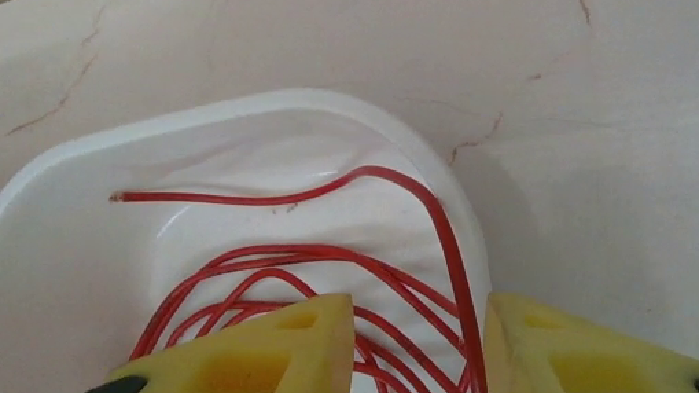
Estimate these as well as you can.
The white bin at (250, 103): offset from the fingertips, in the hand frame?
44 mm left, 14 mm up, 60 mm forward

